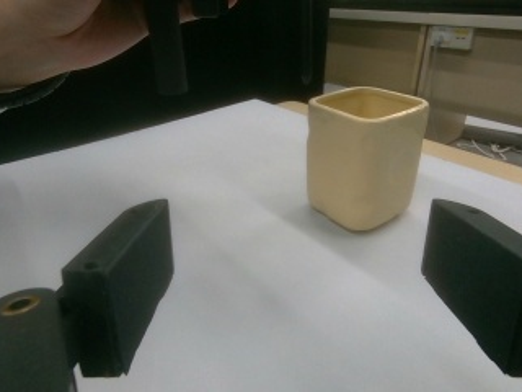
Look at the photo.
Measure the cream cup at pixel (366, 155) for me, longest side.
approximately 14.0 cm

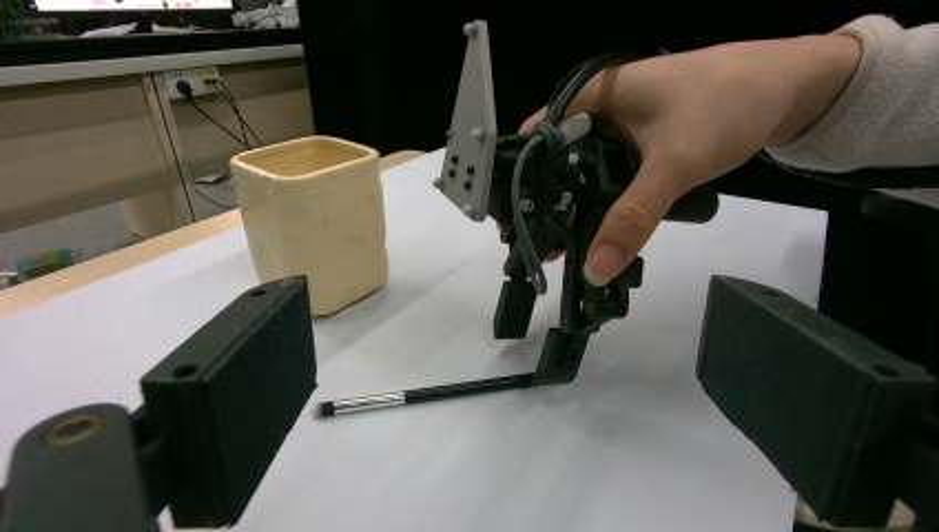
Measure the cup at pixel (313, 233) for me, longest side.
approximately 14.0 cm

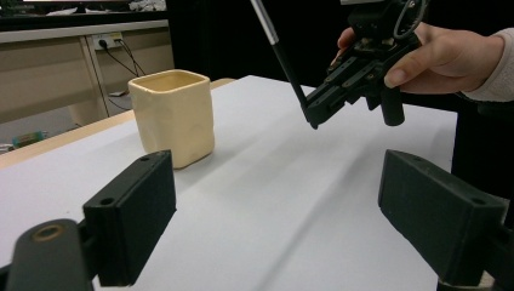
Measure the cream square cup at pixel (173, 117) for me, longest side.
approximately 13.9 cm

